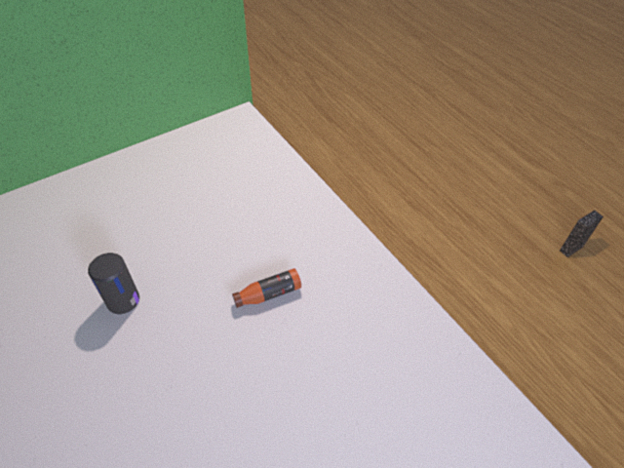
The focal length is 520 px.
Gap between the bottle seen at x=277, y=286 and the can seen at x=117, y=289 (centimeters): 18.7
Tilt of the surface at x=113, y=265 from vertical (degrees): 90
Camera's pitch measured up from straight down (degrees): 39
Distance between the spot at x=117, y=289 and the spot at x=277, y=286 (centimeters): 29.8
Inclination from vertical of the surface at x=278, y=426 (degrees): 90
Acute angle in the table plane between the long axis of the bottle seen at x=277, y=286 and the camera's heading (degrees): 65
